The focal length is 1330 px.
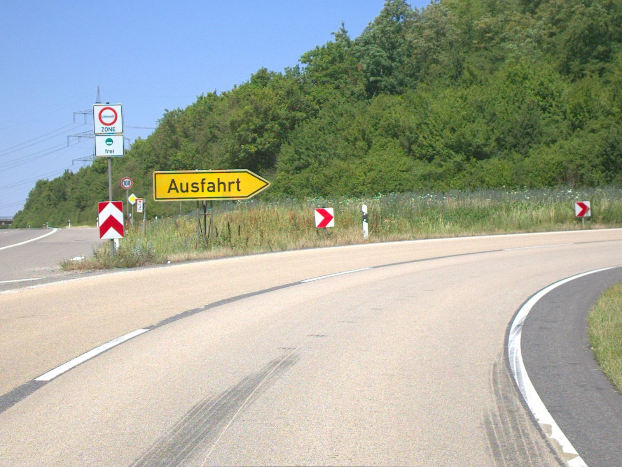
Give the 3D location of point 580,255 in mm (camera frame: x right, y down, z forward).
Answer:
(5960, 470, 29438)

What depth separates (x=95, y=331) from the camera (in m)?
14.0

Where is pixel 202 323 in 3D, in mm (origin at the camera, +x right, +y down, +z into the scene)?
(-1212, 999, 14917)

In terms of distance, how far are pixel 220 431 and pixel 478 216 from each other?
37397mm

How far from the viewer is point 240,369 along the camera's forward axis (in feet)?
37.4

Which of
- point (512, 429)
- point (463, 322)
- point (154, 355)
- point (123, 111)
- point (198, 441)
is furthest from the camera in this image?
point (123, 111)

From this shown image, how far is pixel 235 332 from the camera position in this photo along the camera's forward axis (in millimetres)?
14049

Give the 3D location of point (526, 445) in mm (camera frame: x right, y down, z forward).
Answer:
(1342, 1308, 8291)

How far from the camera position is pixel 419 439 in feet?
27.7

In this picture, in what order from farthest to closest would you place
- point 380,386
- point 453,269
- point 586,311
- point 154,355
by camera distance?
point 453,269, point 586,311, point 154,355, point 380,386

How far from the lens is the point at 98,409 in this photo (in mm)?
9204

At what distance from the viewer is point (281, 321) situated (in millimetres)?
15216

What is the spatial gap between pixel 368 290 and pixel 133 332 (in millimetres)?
6345

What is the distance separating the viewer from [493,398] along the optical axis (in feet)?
33.3

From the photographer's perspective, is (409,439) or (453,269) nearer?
(409,439)

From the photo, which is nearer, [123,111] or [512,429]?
[512,429]

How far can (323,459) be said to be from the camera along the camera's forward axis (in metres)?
7.69

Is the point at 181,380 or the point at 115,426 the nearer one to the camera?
the point at 115,426

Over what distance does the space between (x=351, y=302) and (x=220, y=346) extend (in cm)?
482

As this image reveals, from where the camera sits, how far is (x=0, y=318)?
15592 mm

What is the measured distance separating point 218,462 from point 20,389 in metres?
3.14

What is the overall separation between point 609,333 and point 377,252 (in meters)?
15.3

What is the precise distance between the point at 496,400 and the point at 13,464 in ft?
13.2
